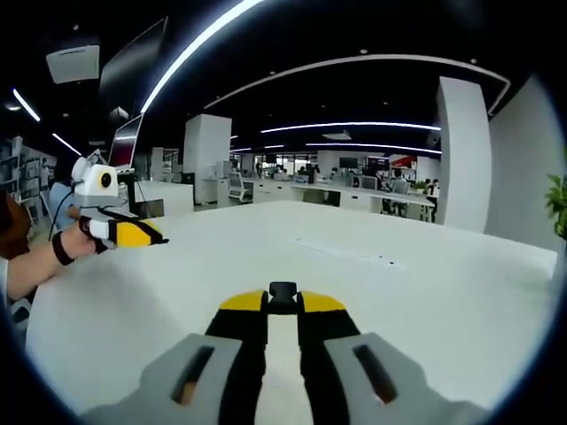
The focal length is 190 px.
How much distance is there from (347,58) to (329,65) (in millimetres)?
453

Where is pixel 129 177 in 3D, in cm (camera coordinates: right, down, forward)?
(-69.0, -16.1, 62.9)

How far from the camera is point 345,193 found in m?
2.379

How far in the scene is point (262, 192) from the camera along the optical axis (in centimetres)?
327.9

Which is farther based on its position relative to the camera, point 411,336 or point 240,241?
point 240,241

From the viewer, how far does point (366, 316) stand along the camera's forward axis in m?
0.192

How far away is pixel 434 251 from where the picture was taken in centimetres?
37.6

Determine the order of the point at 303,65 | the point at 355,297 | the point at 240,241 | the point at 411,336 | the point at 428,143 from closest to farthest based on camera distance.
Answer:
the point at 411,336, the point at 355,297, the point at 240,241, the point at 303,65, the point at 428,143

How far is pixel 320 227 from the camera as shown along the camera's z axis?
587 millimetres

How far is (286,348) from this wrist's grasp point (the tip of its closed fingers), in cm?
8.4

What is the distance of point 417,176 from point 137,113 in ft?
25.844

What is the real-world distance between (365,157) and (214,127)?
171.23 inches

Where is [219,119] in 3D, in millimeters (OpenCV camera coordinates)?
(-1769, -2614, 4588)

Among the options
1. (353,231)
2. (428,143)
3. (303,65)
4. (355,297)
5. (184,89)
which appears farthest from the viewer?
(428,143)

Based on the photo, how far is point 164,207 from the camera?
1.850 metres

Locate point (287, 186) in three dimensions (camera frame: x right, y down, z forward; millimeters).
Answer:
(81, -433, 3010)

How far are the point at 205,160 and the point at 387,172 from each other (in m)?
5.041

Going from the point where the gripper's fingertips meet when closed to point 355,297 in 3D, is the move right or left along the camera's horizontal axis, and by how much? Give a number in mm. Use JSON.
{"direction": "right", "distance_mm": 93}

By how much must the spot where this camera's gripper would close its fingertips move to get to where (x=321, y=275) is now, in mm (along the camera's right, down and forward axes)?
(54, 50, 171)

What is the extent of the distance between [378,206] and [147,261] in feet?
8.759

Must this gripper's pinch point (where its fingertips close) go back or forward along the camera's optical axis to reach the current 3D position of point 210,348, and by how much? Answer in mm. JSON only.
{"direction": "back", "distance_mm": 66}

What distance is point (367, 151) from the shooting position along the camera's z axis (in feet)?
16.005

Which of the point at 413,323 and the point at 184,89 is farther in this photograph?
the point at 184,89

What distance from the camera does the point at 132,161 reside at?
572mm

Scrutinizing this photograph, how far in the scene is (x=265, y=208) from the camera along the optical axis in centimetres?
85.8

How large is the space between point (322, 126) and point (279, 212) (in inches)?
192.59
